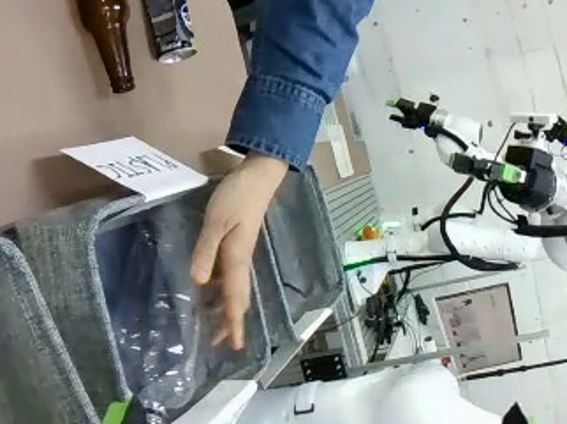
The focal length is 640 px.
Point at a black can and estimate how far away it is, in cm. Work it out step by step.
Position in the image: (171, 18)
Opposite edges: (146, 23), (190, 14)
Span in the image = √((190 − 146)² + (23 − 14)²) = 45 px
Real span ≈ 5.8 cm
Distance = focal length × real span ÷ span in the image = 640 × 5.8 ÷ 45 = 82.5 cm
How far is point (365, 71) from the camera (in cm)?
303.0
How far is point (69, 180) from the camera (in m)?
0.585
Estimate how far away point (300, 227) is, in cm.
103.7
